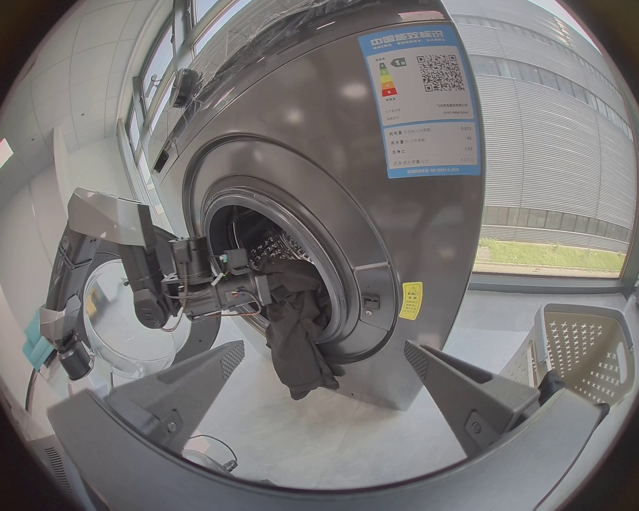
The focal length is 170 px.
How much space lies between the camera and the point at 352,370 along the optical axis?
31.4cm

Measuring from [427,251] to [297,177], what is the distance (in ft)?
0.442

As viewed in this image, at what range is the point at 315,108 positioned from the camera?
108 millimetres

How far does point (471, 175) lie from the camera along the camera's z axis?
0.086 metres

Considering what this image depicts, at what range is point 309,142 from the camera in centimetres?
12.7

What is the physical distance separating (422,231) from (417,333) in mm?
132

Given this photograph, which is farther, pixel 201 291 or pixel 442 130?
pixel 201 291

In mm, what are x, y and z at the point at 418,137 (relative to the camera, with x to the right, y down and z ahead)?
(64, -78, 91)

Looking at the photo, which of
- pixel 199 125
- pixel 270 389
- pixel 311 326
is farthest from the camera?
pixel 270 389

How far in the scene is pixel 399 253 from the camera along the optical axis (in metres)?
0.143

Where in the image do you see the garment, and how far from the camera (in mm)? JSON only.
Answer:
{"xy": [293, 345], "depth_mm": 301}

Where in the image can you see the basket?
(586,352)

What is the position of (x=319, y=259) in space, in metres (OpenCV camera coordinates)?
(-0.002, 0.005, 0.198)

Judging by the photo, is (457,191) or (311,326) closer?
(457,191)

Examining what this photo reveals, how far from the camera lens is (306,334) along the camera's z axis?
1.020ft

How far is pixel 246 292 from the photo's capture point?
0.831 feet

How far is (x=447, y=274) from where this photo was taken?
0.130m

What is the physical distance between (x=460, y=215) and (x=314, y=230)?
13.7 centimetres

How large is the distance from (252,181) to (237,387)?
2.431 feet
